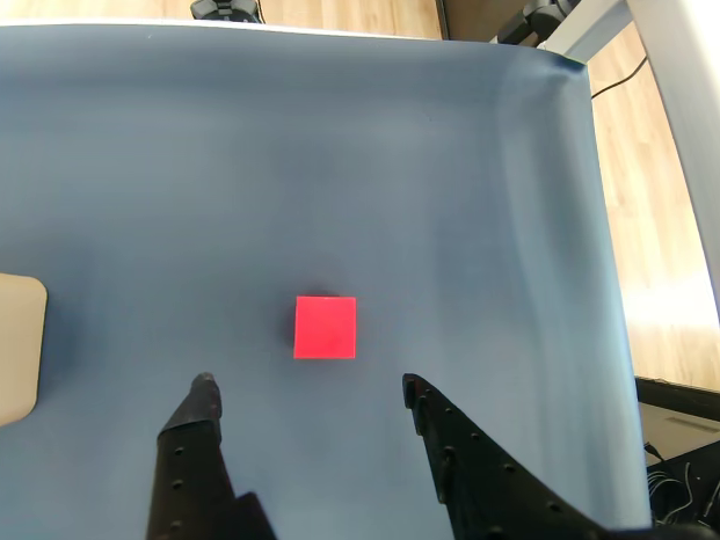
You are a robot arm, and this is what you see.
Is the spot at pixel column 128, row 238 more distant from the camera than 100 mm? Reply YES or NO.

YES

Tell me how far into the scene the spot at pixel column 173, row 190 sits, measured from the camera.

Approx. 195 mm

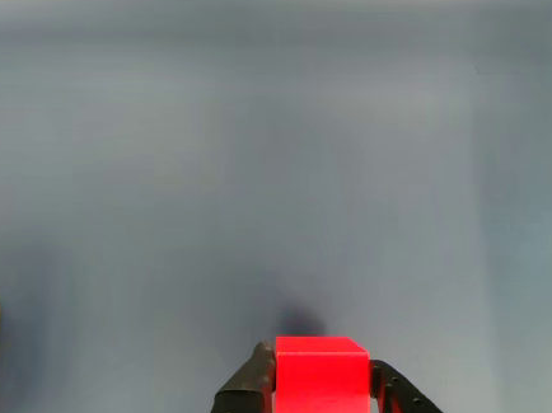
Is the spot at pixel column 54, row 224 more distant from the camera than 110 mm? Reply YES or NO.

YES

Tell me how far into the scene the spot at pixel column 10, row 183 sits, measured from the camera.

Approx. 201 mm

